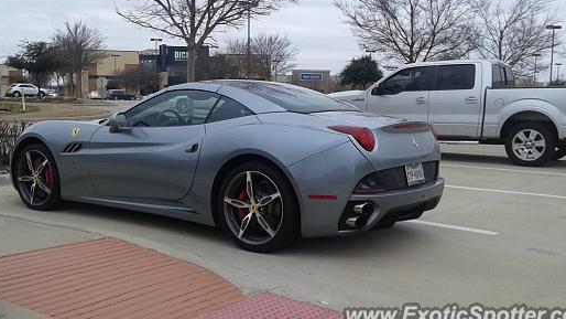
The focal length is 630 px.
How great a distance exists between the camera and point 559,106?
432 inches

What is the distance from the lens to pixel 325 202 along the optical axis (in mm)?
4849

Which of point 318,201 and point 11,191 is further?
point 11,191

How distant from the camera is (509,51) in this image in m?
33.3

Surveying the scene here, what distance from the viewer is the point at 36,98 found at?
58.7 meters

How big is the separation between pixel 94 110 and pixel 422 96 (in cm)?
2602

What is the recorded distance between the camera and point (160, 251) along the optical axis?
5.13 metres

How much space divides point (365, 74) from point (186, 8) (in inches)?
823

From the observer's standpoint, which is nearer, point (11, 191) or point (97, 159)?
point (97, 159)

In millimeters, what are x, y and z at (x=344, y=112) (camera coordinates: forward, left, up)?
(5785, -561, 435)

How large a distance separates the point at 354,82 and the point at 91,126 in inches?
1367

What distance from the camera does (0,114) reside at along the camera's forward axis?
29579mm

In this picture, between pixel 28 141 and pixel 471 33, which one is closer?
pixel 28 141

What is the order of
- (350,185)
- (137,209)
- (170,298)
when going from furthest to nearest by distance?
(137,209)
(350,185)
(170,298)

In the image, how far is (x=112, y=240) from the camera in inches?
213

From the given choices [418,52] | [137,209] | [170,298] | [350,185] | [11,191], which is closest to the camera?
[170,298]

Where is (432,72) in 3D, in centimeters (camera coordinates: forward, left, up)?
(1241, -292, 171)

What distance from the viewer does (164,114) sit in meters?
6.03

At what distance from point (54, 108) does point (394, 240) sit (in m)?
34.7

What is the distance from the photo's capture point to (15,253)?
4.93 m

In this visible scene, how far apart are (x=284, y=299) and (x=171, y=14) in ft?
57.7

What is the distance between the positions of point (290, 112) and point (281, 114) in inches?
3.9

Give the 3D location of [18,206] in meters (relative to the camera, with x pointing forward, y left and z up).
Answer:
(6.99, 2.99, -0.54)
